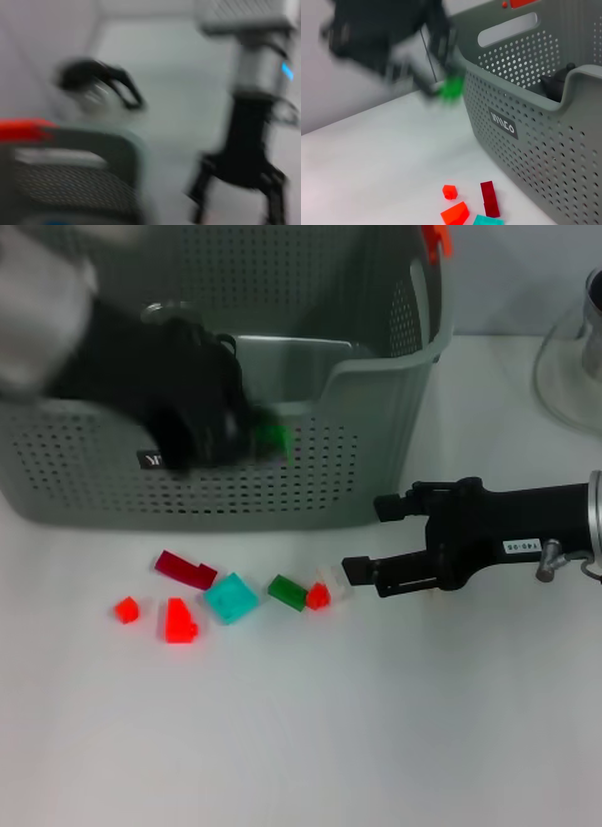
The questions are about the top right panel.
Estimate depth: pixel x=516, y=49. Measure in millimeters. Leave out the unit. 474
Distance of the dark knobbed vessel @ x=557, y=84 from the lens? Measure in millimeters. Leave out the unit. 465
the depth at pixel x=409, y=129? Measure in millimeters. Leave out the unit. 557
